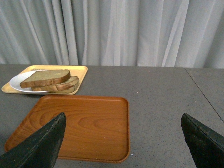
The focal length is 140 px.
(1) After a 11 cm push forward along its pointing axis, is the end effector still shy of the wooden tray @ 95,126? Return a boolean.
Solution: True
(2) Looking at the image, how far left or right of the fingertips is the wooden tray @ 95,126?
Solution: Best guess: 5.7 cm left.
